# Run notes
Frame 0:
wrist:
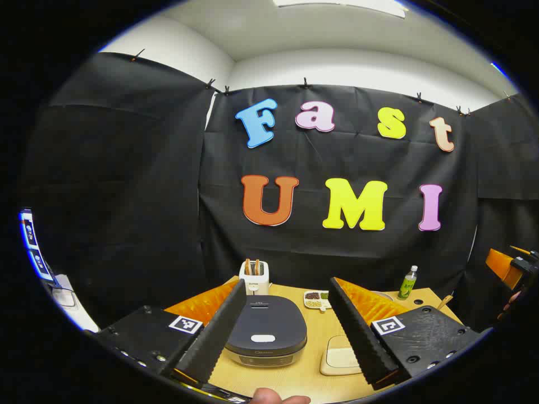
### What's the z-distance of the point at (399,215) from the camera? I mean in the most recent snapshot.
80.1 cm

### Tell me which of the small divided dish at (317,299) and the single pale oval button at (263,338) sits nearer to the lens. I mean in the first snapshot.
the single pale oval button

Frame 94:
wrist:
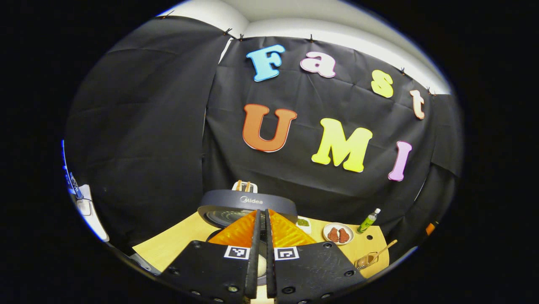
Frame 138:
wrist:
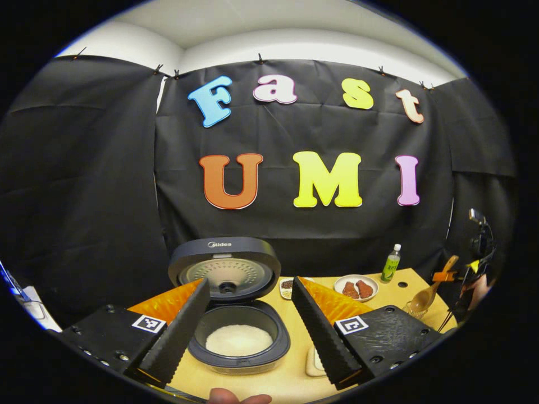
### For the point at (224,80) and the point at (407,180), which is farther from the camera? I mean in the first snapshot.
the point at (224,80)

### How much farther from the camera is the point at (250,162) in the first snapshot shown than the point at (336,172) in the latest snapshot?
17.3 cm

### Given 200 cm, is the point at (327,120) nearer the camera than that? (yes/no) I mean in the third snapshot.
yes

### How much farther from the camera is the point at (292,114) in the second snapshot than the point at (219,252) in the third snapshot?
49.4 cm

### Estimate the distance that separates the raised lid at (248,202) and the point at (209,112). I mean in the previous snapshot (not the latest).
82.9 cm

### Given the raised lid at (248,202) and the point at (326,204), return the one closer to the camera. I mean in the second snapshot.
the raised lid at (248,202)

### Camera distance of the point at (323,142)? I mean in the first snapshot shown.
93.3 cm

